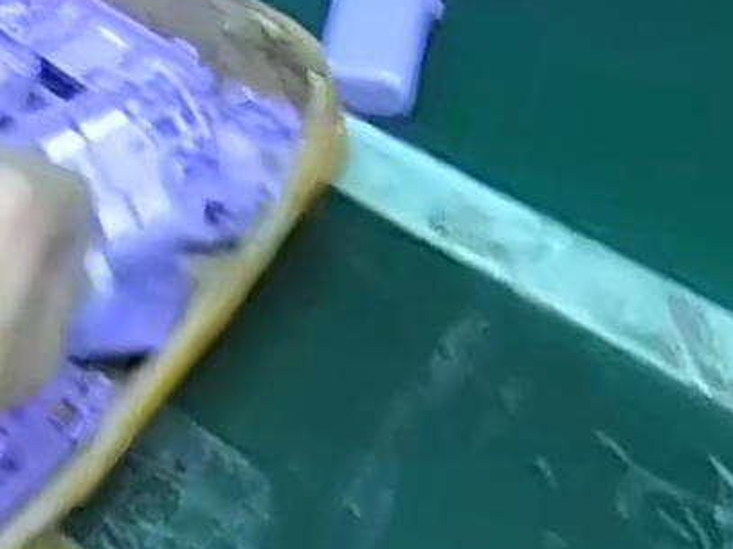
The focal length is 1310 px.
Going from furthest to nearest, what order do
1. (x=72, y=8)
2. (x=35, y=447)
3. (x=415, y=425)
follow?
1. (x=72, y=8)
2. (x=415, y=425)
3. (x=35, y=447)

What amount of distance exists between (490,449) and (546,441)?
21 mm

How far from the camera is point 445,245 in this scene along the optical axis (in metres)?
0.542

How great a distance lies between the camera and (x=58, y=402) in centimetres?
45.6

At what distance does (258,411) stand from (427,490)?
0.227 feet

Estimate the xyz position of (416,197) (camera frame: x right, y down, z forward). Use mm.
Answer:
(21, -33, 558)

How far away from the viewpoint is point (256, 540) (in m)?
0.454

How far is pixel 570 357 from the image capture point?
514mm

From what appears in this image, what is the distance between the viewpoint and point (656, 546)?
0.465 m

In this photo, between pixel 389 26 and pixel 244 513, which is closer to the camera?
pixel 244 513

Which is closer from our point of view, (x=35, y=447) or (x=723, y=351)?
(x=35, y=447)

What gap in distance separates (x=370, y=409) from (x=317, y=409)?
20mm

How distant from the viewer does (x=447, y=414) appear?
494 millimetres

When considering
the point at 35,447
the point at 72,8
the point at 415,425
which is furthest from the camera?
the point at 72,8

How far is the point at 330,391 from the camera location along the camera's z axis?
495 millimetres

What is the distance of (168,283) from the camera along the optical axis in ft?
1.611

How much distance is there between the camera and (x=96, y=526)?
45.6 centimetres

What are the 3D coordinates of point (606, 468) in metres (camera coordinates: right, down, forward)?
(0.088, 0.071, 0.485)

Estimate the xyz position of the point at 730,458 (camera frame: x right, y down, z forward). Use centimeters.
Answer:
(13.5, 6.8, 49.2)

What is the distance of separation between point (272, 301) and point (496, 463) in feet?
0.354

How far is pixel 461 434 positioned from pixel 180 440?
0.340 ft

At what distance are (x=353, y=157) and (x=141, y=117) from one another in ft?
0.318

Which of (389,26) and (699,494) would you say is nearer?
(699,494)
